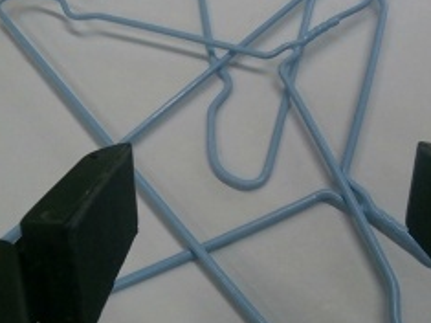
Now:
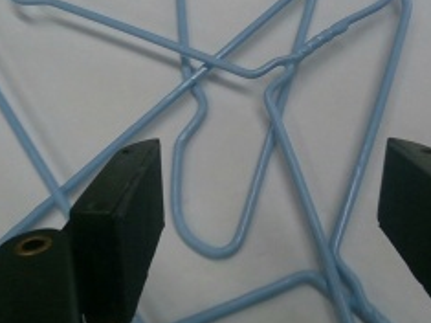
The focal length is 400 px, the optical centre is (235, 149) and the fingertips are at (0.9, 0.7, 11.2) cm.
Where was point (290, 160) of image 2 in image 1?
[304, 114]
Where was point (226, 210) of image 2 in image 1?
[254, 154]
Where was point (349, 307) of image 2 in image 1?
[363, 213]
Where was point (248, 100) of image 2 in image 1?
[265, 78]
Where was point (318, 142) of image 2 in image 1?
[324, 102]
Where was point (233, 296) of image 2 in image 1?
[264, 214]
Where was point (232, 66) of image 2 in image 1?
[250, 51]
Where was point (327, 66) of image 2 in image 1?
[325, 52]
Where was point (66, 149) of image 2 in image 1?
[115, 120]
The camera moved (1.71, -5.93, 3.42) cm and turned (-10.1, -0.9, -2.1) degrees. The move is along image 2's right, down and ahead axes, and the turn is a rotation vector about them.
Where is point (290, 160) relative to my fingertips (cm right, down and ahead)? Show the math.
In image 1: (304, 114)
Lens distortion: small
Corrected for the turn = (304, 114) rotated by (10.1, 0.9, 2.1) degrees = (315, 44)
Disparity in y = 44 - 160 = -116 px
Pixels from centre = 44 - 149 = -105 px
Depth = (focal length * move down - pixels from centre * move ahead) / disparity = (400 * (-5.93) - (-105) * 3.42) / (-116) = (-2372 - (-359.1)) / (-116) = -2012.9 / (-116) = 17.4 cm
Right of the camera = (x - centre x) * depth / focal length = (290 - 235) * 17.4 / 400 = 2.4 cm
Down from the camera = (y - centre y) * depth / focal length = (160 - 149) * 17.4 / 400 = 0.5 cm
Offset = (right, down, depth) - fingertips = (2.4, 0.5, 17.4) - (0.9, 0.7, 11.2) = (1.5, -0.2, 6.2) cm
Between the fingers? no
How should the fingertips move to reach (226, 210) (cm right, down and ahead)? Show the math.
In image 1: (254, 154)
Lens distortion: small
Corrected for the turn = (254, 154) rotated by (10.1, 0.9, 2.1) degrees = (262, 84)
Disparity in y = 84 - 210 = -126 px
Pixels from centre = 84 - 149 = -65 px
Depth = (focal length * move down - pixels from centre * move ahead) / disparity = (400 * (-5.93) - (-65) * 3.42) / (-126) = (-2372 - (-222.3)) / (-126) = -2149.7 / (-126) = 17.1 cm
Right of the camera = (x - centre x) * depth / focal length = (226 - 235) * 17.1 / 400 = -0.4 cm
Down from the camera = (y - centre y) * depth / focal length = (210 - 149) * 17.1 / 400 = 2.6 cm
Offset = (right, down, depth) - fingertips = (-0.4, 2.6, 17.1) - (0.9, 0.7, 11.2) = (-1.3, 1.9, 5.9) cm
Between the fingers? no
